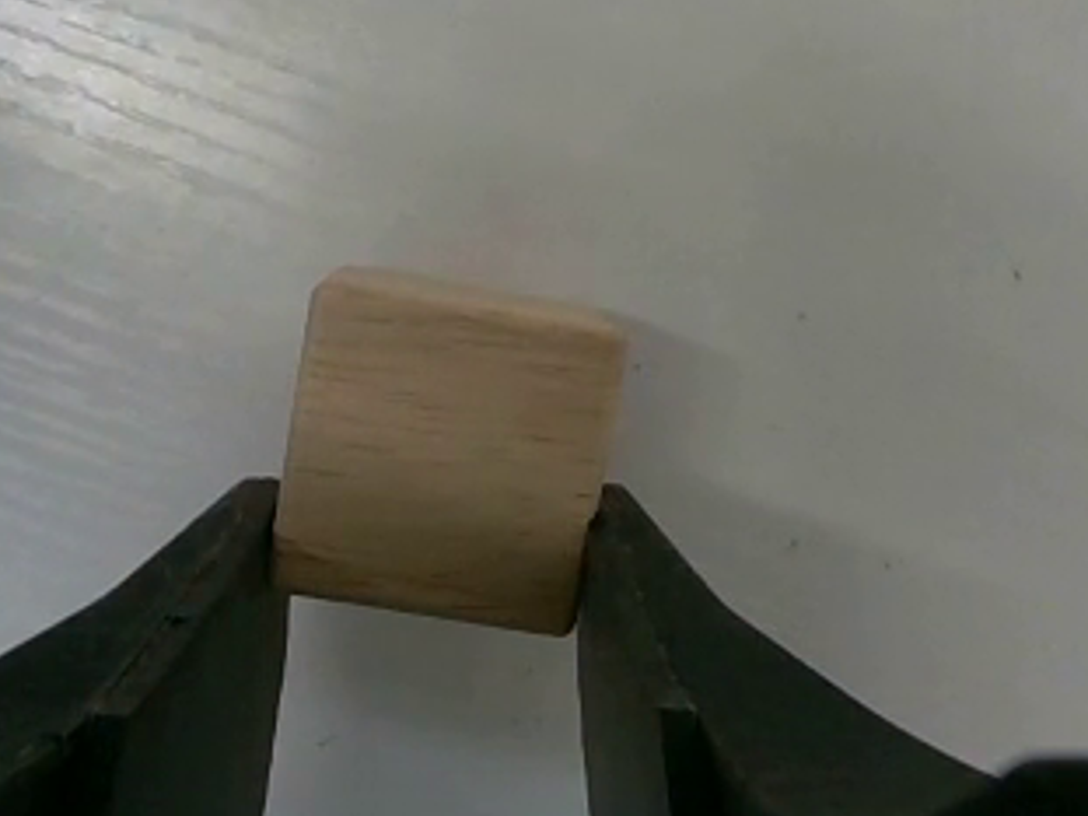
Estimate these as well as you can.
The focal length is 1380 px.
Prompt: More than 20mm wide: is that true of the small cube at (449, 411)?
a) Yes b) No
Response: a

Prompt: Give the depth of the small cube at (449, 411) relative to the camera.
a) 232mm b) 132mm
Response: b

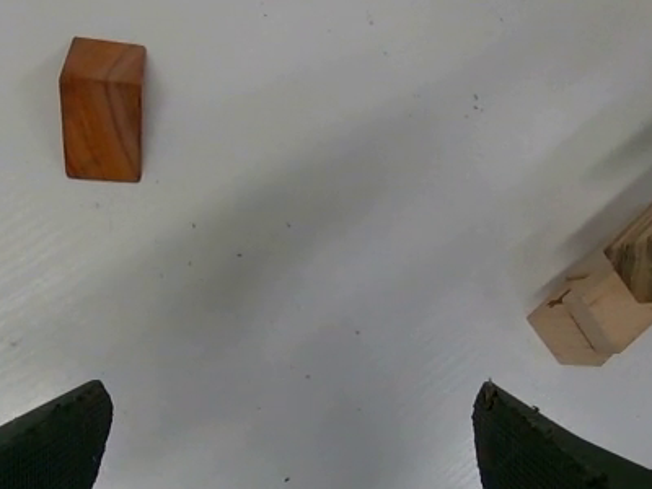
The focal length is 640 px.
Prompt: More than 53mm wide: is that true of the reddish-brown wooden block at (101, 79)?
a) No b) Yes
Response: a

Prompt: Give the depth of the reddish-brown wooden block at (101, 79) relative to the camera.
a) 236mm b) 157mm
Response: a

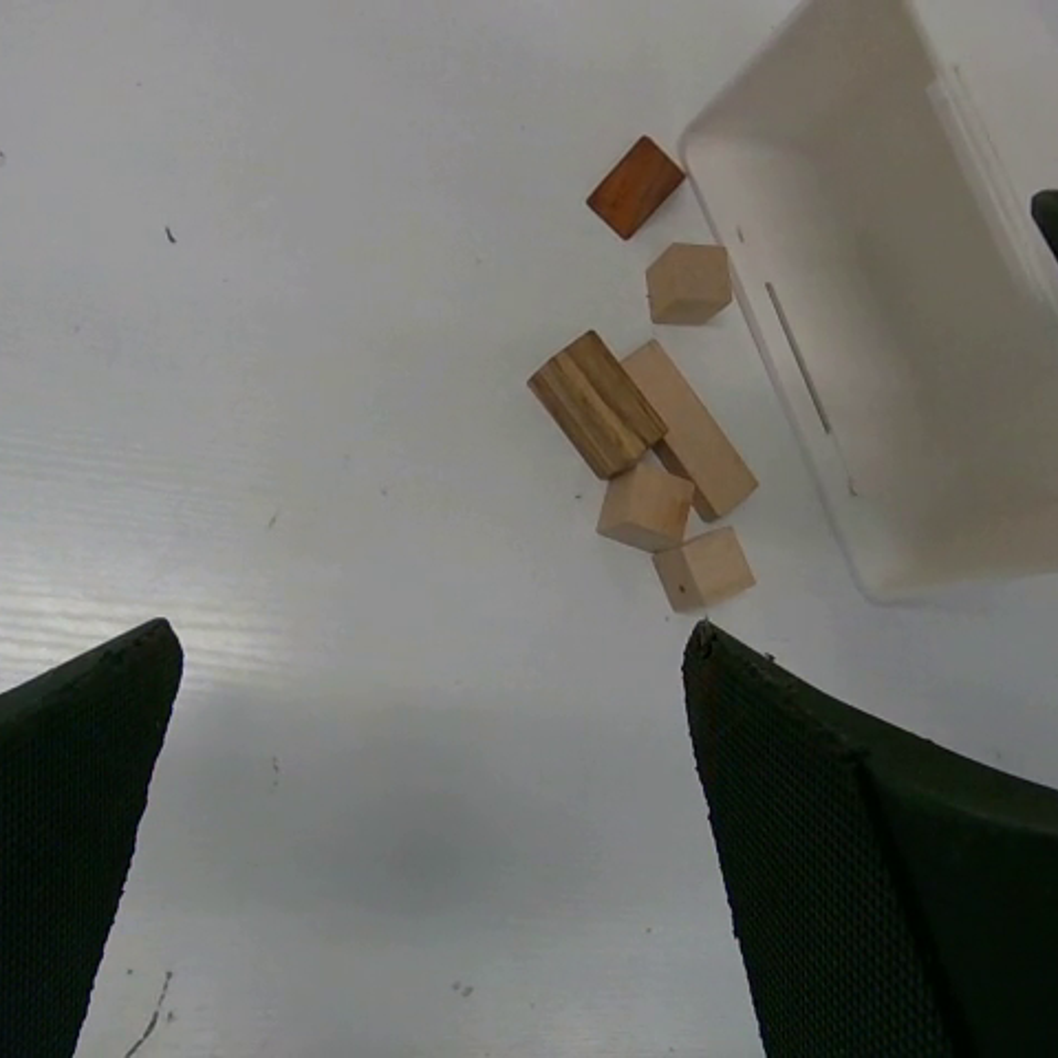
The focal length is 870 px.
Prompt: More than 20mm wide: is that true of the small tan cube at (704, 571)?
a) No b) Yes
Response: b

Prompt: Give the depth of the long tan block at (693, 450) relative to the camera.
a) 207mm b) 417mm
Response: b

